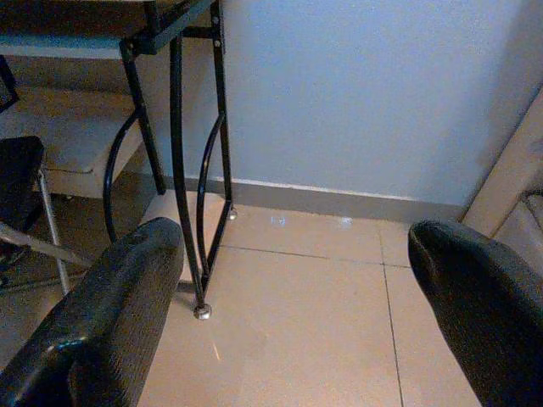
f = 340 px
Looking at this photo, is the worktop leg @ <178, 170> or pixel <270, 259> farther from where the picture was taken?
Pixel <270, 259>, by depth.
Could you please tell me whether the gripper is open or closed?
The gripper is open.
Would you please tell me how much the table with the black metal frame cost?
Sorry, I can't tell its price.
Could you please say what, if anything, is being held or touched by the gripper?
Nothing at all.
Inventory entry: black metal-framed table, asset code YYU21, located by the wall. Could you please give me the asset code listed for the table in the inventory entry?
The asset code listed for the table is YYU21.
